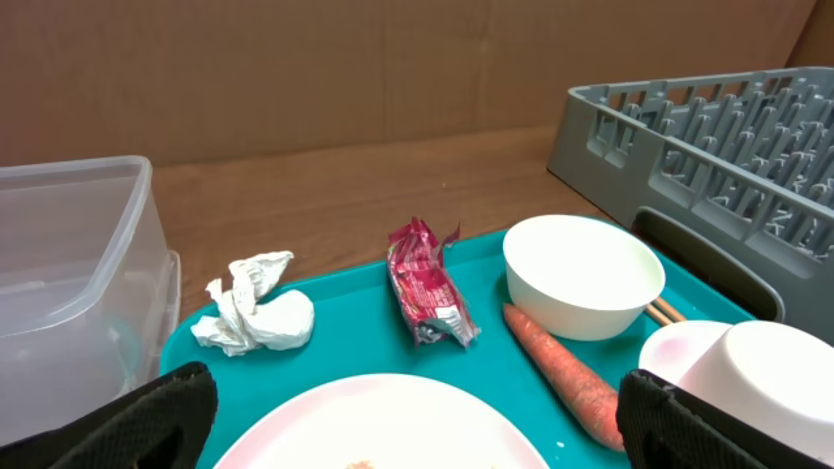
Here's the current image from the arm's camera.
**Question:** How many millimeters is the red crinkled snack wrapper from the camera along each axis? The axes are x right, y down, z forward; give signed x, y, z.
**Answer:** (14, 59, 324)

